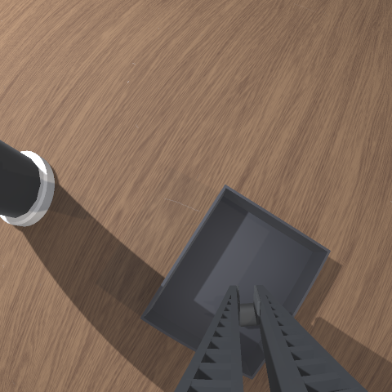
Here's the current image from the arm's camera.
The tray at 239,259 — depth in centimetres? Roughly is fine.
Answer: Depth: 26cm.
Work out how far the spot at 190,3 is from the camera's viewpoint. I need it in centimetres. Roughly is fine.
Answer: 34cm from the camera.
Which is closer to the camera if you compare the spot at 323,73 and the spot at 285,244?
Answer: The spot at 285,244, it seems.
what is distance of the spot at 203,106 to the camera
I need it in centimetres. Roughly is fine.
Answer: About 30cm.
Distance of the spot at 343,344 from camera < 10cm? (Y/N)
Answer: N
What's the camera depth reading for the spot at 285,166 in centimetres? Roughly is fine.
Answer: Maybe 28cm.
